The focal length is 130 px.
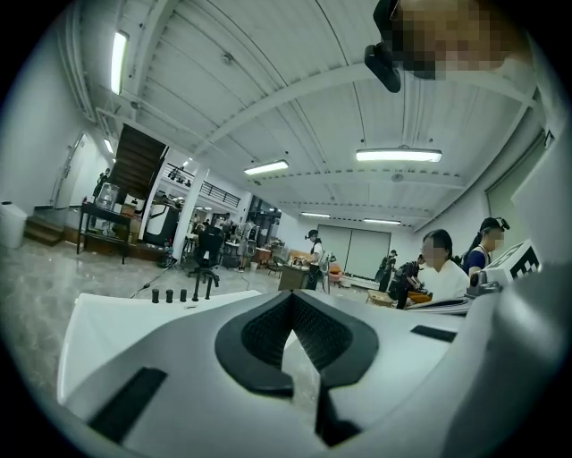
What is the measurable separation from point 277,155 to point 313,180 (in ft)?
3.258

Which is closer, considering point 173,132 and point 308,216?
point 173,132

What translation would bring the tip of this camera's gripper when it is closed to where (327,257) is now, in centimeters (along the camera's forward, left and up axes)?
(224.3, -73.3, -52.3)

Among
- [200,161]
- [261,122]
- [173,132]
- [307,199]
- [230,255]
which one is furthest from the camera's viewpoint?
[307,199]

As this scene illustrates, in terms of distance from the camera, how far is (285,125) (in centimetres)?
181.2

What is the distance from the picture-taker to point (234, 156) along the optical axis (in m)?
2.974

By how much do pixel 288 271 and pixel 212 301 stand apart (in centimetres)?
181.1

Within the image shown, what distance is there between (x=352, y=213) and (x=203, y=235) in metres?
4.509

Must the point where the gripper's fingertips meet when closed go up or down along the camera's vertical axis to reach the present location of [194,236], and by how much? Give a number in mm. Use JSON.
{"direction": "down", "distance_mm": 212}

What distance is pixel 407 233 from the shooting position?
161.71 inches

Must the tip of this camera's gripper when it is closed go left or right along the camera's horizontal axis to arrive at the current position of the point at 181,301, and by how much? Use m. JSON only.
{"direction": "left", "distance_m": 0.731}

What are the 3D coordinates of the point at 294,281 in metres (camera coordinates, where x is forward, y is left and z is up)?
(2.484, -0.150, -1.079)

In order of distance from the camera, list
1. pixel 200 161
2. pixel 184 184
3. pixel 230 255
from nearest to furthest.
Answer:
1. pixel 200 161
2. pixel 230 255
3. pixel 184 184

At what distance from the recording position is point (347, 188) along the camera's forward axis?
10.468 feet

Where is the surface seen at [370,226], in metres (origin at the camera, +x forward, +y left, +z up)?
(4.743, -3.249, -0.050)

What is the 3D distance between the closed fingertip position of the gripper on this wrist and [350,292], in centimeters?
505.2

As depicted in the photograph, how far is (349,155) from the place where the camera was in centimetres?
206.9

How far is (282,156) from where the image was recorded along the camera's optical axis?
264.1 cm

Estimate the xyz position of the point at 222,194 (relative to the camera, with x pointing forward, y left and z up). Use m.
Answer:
(5.454, 2.805, 1.346)

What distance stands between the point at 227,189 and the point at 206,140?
355.9 cm

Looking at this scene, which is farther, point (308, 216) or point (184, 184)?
point (184, 184)

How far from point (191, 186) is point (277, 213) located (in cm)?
321.4

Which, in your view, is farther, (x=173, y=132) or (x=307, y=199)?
(x=307, y=199)

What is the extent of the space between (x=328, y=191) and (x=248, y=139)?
8.070 ft

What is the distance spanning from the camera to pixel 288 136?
2030mm

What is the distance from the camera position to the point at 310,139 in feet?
6.480

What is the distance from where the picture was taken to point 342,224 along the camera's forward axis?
517.9 centimetres
